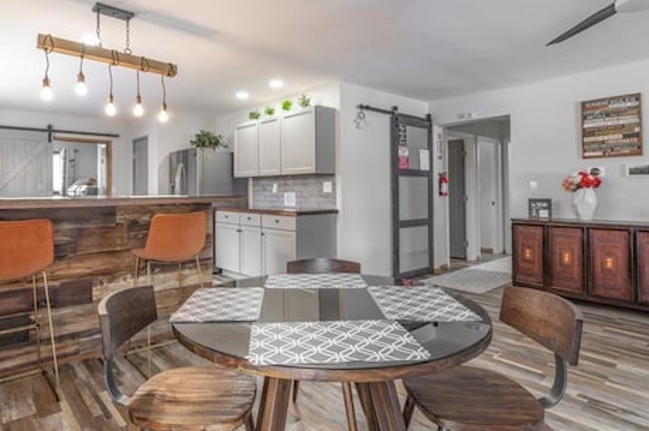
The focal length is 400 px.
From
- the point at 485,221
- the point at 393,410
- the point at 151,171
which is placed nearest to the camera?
the point at 393,410

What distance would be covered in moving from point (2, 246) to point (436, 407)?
2.22 meters

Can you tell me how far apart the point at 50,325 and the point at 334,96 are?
369 cm

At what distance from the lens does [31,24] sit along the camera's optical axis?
2.81 m

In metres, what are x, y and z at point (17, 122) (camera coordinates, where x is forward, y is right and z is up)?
(5.61, -4.68, 1.42)

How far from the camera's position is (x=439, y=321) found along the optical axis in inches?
54.2

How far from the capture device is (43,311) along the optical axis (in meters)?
2.52

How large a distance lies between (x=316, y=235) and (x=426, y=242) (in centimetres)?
193

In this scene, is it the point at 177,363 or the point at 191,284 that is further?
the point at 191,284

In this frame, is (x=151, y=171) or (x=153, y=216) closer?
(x=153, y=216)

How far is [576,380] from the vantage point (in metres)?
2.68

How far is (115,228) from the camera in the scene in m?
2.84

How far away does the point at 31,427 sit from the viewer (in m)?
1.88

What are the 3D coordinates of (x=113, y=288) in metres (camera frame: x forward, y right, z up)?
(2.85, -1.57, -0.55)

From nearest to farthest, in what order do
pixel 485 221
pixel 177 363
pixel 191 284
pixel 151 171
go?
pixel 177 363 < pixel 191 284 < pixel 151 171 < pixel 485 221

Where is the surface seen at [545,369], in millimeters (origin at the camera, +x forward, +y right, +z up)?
(2807, 1412, -997)

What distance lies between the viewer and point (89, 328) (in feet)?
8.90

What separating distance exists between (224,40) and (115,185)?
183 inches

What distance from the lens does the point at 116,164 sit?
6.79 meters

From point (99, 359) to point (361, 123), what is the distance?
3.71 meters

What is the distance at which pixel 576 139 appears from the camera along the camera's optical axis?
4.72m

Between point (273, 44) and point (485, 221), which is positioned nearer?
point (273, 44)

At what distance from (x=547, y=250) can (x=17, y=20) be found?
525 centimetres
